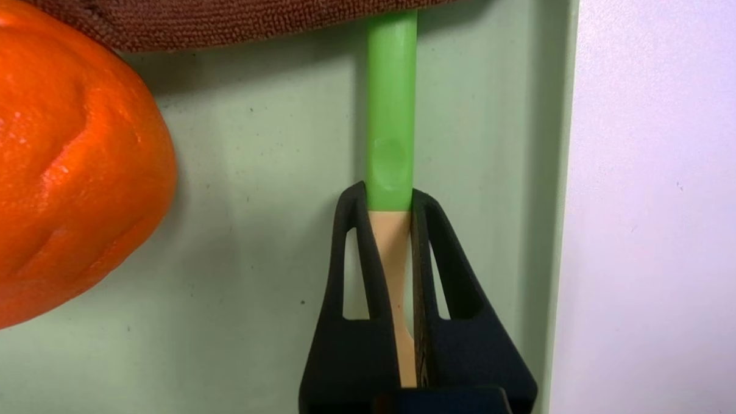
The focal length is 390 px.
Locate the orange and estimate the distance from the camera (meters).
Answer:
[63,166], 0.072 meters

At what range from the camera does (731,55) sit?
0.126 metres

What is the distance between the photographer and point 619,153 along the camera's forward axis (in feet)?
0.436

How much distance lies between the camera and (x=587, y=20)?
0.403ft

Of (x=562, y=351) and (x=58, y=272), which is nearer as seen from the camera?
(x=58, y=272)

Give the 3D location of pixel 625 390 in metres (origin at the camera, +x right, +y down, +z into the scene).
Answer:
(0.102, 0.073, 0.155)

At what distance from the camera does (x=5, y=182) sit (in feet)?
0.215

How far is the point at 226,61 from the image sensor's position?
0.401ft

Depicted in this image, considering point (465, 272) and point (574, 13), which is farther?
point (574, 13)

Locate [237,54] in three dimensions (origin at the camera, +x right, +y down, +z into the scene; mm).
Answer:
(-41, -47, 122)

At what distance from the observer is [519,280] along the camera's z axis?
0.464 feet

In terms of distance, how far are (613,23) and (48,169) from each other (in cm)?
15.3

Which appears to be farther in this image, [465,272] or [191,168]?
[191,168]

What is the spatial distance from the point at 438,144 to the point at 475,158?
0.013 m

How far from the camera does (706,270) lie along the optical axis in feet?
0.470

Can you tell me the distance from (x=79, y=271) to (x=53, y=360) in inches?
3.89

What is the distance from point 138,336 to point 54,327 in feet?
0.103

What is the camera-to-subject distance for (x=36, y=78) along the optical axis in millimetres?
70
